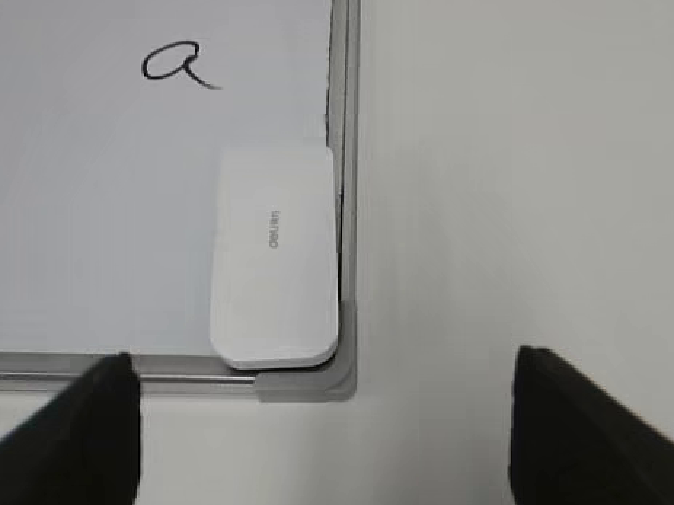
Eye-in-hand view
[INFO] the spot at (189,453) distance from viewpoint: 34cm.
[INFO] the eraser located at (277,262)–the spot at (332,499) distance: 11cm.
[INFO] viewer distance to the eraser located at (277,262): 35cm.
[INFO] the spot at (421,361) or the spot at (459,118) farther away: The spot at (459,118).
